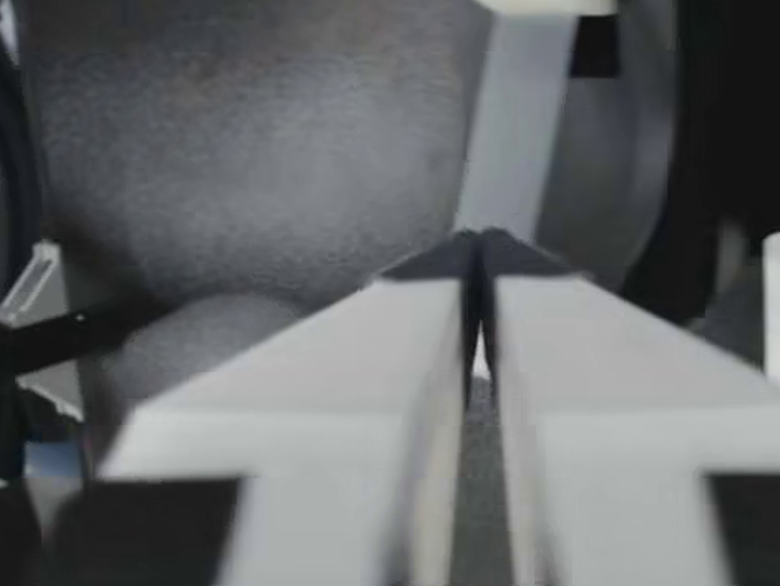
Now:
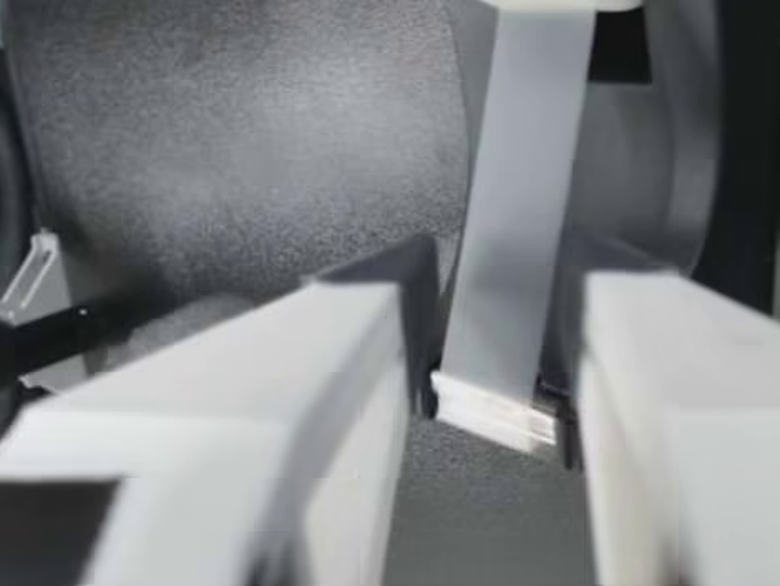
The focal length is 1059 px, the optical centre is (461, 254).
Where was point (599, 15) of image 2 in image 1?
[581, 18]
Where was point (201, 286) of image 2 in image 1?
[200, 289]
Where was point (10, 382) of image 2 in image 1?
[7, 382]
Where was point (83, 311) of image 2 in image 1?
[80, 316]
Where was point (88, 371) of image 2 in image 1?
[81, 374]
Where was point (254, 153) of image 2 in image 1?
[259, 162]
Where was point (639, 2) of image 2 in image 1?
[614, 10]
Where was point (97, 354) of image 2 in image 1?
[90, 358]
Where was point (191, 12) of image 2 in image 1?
[207, 34]
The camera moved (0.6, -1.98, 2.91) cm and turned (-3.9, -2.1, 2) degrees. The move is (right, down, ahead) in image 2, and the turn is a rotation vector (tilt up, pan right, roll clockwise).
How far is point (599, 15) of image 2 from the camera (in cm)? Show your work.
In image 1: (581, 18)
Lens distortion: small
Without the rotation = (581, 18) rotated by (3.9, 2.1, -2) degrees = (613, -65)
Disparity in y = -65 - 15 = -80 px
Pixels from centre = -65 - 254 = -319 px
Depth = (focal length * move down - pixels from centre * move ahead) / disparity = (1059 * (-1.98) - (-319) * 2.91) / (-80) = (-2096.82 - (-928.29)) / (-80) = -1168.53 / (-80) = 14.6 cm
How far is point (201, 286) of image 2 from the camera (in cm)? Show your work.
In image 1: (200, 289)
Lens distortion: small
Without the rotation = (200, 289) rotated by (3.9, 2.1, -2) degrees = (241, 225)
Disparity in y = 225 - 286 = -61 px
Pixels from centre = 225 - 254 = -29 px
Depth = (focal length * move down - pixels from centre * move ahead) / disparity = (1059 * (-1.98) - (-29) * 2.91) / (-61) = (-2096.82 - (-84.39)) / (-61) = -2012.43 / (-61) = 33.0 cm
